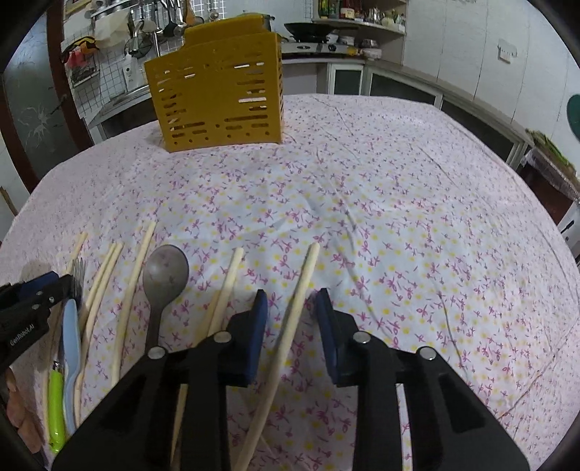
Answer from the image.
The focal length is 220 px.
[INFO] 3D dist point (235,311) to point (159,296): 5.1 centimetres
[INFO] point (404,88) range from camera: 95.7 centimetres
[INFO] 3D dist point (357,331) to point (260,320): 4.3 centimetres
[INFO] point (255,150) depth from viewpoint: 22.6 centimetres
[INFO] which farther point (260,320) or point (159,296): point (159,296)
